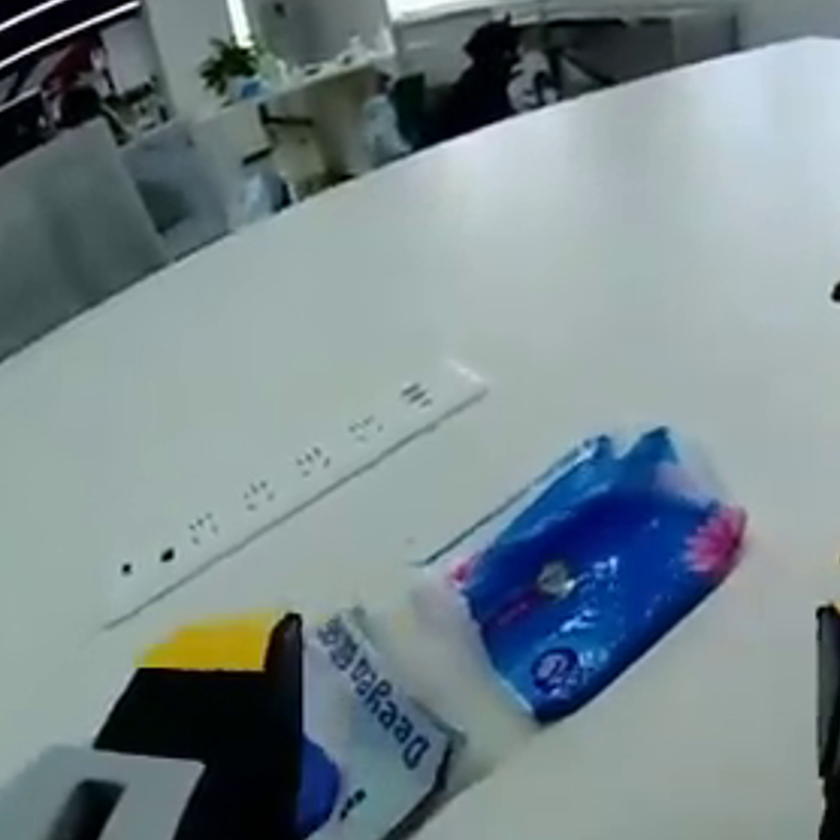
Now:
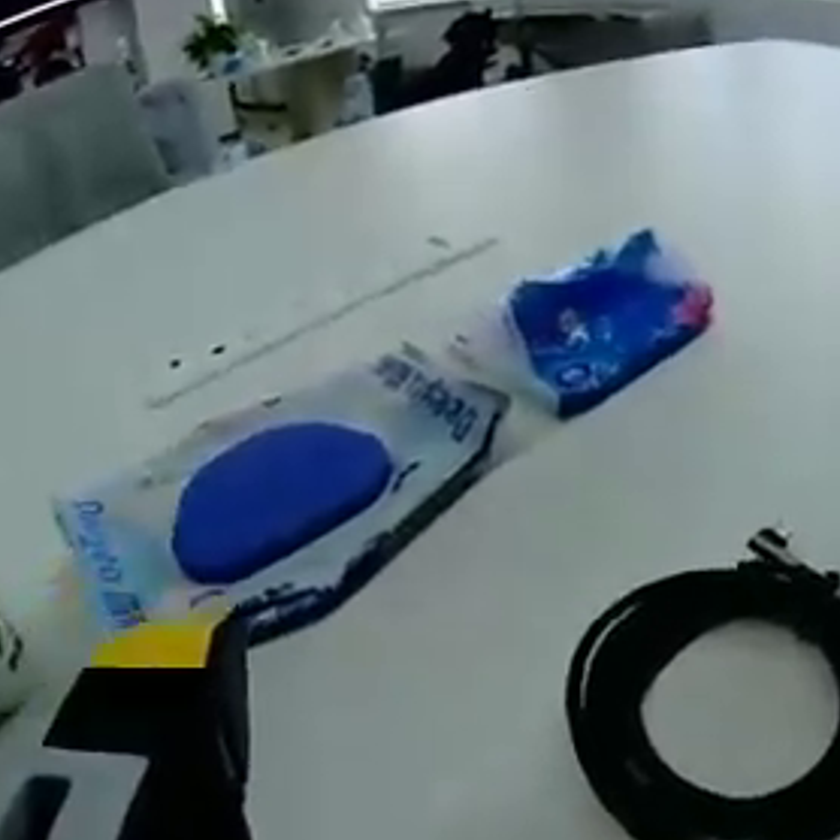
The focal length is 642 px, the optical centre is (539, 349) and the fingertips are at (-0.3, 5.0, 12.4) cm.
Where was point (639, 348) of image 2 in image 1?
[640, 618]
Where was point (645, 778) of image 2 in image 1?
out of view
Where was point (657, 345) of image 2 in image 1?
[664, 610]
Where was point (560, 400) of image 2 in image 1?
[534, 708]
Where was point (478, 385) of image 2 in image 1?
[429, 703]
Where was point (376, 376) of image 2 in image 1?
[323, 643]
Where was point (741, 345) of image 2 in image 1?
[785, 567]
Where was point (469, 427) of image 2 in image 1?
[421, 755]
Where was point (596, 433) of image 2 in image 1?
[579, 748]
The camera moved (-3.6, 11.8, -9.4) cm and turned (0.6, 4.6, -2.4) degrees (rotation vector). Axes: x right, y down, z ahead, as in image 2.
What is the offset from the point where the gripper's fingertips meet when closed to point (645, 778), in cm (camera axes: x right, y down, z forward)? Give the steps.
Same point in image 1: out of view, so can't triangulate
Depth: about 15.7 cm
Right of the camera: about 3.1 cm
Down from the camera: about 12.6 cm
Offset = (right, down, depth) - fingertips = (3.1, 12.6, 15.7) - (-0.3, 5.0, 12.4) = (3.4, 7.6, 3.3) cm
Between the fingers? no
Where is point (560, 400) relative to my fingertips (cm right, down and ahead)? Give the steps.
Same point in image 1: (534, 708)
Lens distortion: too large to triangulate
Depth: about 31.4 cm
Right of the camera = (x - centre x) * depth / focal length = (560 - 539) * 31.4 / 642 = 1.0 cm
Down from the camera = (y - centre y) * depth / focal length = (400 - 349) * 31.4 / 642 = 2.5 cm
Offset = (right, down, depth) - fingertips = (1.0, 2.5, 31.4) - (-0.3, 5.0, 12.4) = (1.3, -2.5, 19.0) cm
Between the fingers? no
